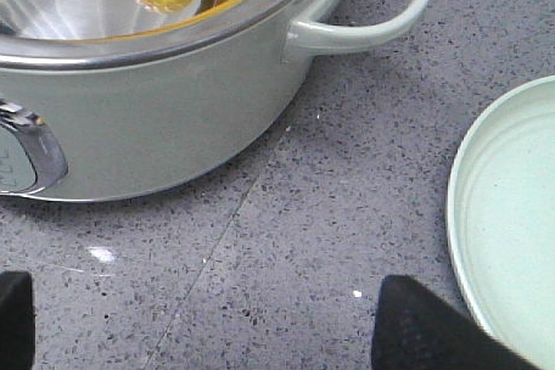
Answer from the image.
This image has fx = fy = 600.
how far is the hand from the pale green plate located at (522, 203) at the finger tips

Around 26.8 cm to the pale green plate located at (522, 203).

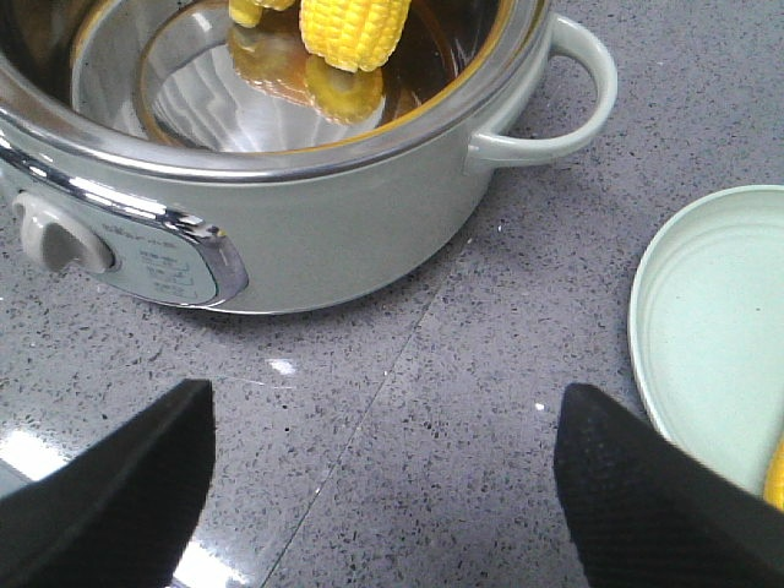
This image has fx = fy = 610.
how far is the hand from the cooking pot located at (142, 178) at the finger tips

Around 12.3 cm to the cooking pot located at (142, 178).

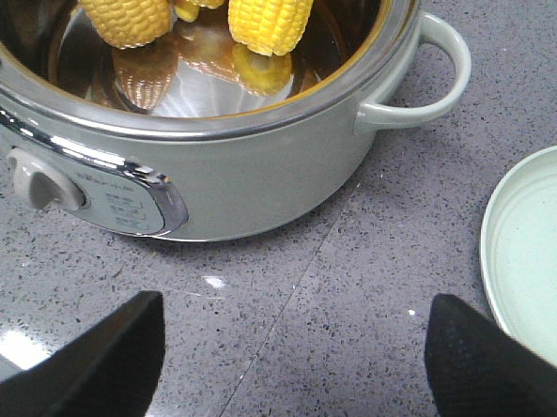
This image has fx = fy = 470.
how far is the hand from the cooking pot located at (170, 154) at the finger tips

Around 11.0 cm to the cooking pot located at (170, 154).

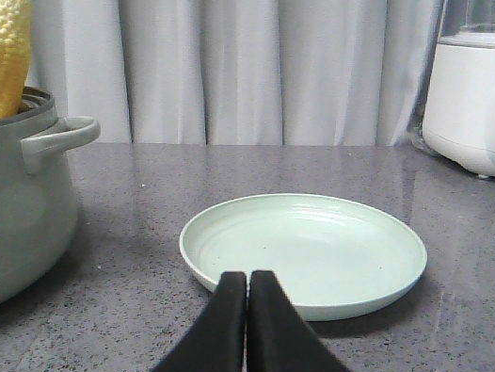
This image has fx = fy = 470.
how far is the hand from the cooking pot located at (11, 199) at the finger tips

Around 24.5 cm to the cooking pot located at (11, 199).

